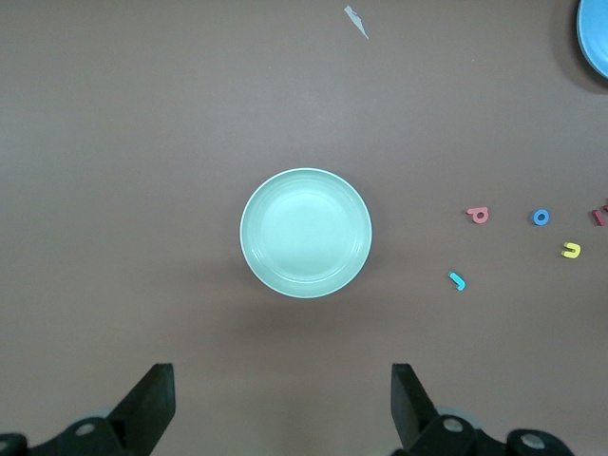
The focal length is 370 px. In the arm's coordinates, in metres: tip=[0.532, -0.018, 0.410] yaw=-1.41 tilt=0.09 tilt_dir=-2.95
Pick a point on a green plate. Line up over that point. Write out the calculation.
Green plate: at (305, 222)
Where the gripper would land: (299, 225)
Offset right in the image ≈ 0.009 m
Offset up in the image ≈ 0.004 m
Image right, in the arm's axes = (cos(yaw), sin(yaw)) = (cos(-1.41), sin(-1.41)) = (0.160, -0.987)
Image up, in the arm's axes = (-sin(yaw), cos(yaw)) = (0.987, 0.160)
Move = offset right × image right + offset up × image up = 0.009 × (0.160, -0.987) + 0.004 × (0.987, 0.160) = (0.005, -0.008) m
Goal = tip + move = (0.532, -0.018) + (0.005, -0.008) = (0.537, -0.026) m
Length of the move = √(0.005² + (-0.008)²) = 0.009 m
Lined up to begin with (within 0.02 m)? 0.009 < 0.02, so yes
